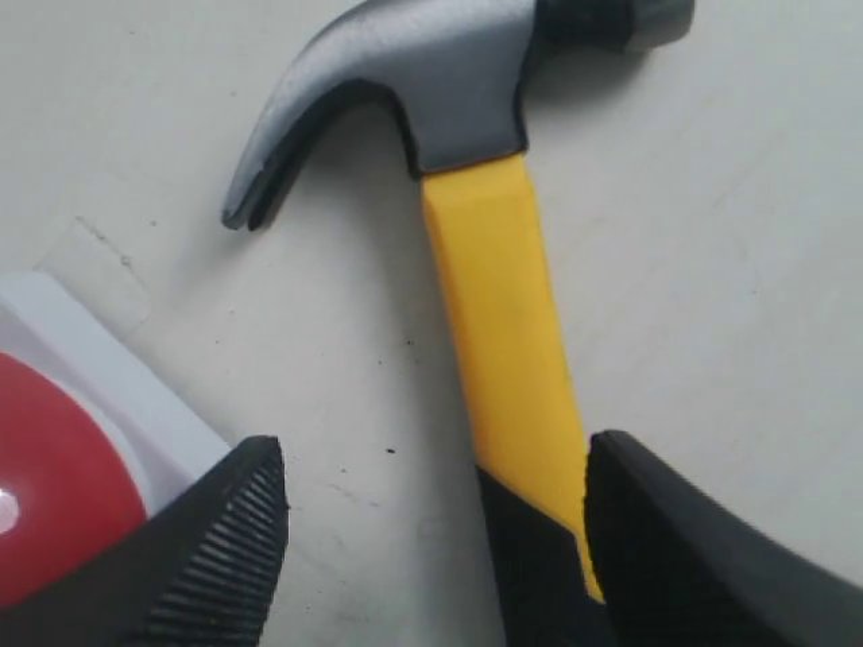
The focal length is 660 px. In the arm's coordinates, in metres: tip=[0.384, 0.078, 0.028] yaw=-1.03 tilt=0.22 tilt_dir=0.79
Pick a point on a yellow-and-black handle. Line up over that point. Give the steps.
Yellow-and-black handle: at (487, 312)
Spot straight below the gripper: (442, 406)
Offset right in the picture ≈ 0.008 m
Offset up in the picture ≈ 0.028 m
Picture right, in the arm's axes = (cos(yaw), sin(yaw)) = (cos(-1.03), sin(-1.03)) = (0.515, -0.857)
Picture up, in the arm's axes = (-sin(yaw), cos(yaw)) = (0.857, 0.515)
Move = offset right · picture right + offset up · picture up = 0.008 · (0.515, -0.857) + 0.028 · (0.857, 0.515) = (0.028, 0.008) m
Target = tip + move = (0.384, 0.078) + (0.028, 0.008) = (0.412, 0.086) m
Distance to move = √(0.028² + 0.008²) = 0.029 m
Lined up to begin with (within 0.02 m)? 0.029 ≥ 0.02, so no
